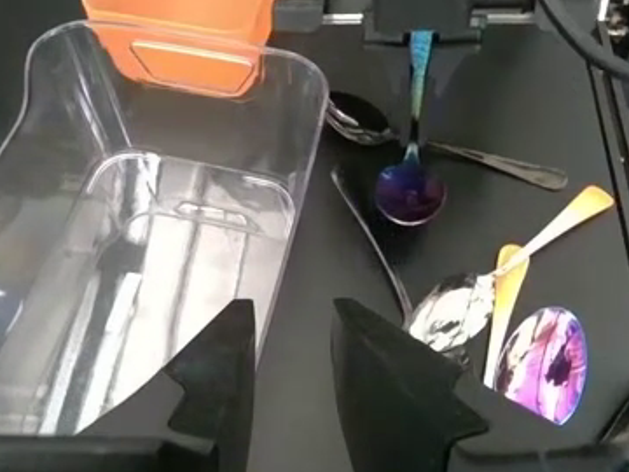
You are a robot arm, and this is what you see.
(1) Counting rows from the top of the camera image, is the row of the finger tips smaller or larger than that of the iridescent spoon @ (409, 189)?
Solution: larger
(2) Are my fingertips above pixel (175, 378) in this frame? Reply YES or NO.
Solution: YES
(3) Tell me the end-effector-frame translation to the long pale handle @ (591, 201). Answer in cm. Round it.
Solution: 22 right, 6 down, 25 forward
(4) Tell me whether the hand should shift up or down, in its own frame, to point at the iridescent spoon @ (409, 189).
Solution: down
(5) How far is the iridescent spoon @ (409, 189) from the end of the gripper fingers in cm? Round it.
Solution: 27
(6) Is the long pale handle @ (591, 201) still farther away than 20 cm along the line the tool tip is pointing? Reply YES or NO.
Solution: YES
